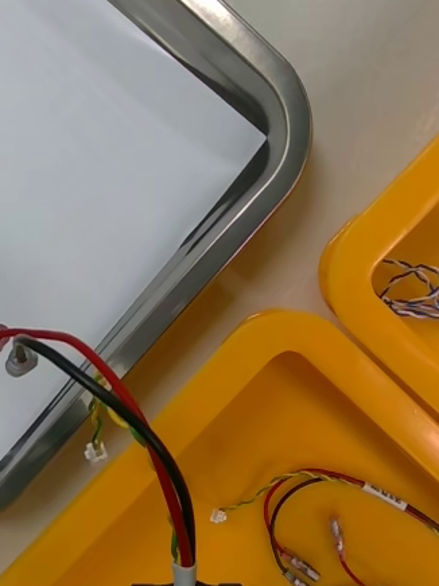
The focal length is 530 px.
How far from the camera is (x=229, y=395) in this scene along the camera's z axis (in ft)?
0.63

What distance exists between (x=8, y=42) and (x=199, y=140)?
0.322 ft

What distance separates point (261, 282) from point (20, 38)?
156mm

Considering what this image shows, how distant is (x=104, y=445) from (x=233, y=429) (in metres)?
0.07

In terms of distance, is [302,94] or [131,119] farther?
[131,119]

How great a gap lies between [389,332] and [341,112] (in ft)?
0.36

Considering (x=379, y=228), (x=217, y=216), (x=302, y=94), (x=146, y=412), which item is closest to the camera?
(x=379, y=228)

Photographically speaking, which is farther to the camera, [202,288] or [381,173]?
[381,173]

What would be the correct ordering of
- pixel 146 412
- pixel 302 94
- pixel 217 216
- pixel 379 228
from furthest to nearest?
pixel 146 412 → pixel 217 216 → pixel 302 94 → pixel 379 228

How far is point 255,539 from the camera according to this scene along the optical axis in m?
0.26

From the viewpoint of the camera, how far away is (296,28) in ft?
0.80

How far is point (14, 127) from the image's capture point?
0.815 ft

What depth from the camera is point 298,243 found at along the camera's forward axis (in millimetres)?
253

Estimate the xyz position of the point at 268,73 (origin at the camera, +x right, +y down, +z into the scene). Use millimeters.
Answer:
(19, -84, 213)

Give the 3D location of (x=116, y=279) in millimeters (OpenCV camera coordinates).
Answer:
(-49, -6, 252)

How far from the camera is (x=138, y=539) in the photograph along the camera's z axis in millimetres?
264

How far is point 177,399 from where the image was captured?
0.19m

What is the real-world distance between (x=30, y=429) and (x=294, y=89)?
19.4 centimetres

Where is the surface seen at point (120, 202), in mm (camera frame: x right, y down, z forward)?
(-46, -42, 250)

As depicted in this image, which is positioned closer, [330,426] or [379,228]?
[379,228]

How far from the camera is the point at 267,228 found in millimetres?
254

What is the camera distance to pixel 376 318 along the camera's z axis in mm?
189

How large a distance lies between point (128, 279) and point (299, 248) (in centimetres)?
8.1
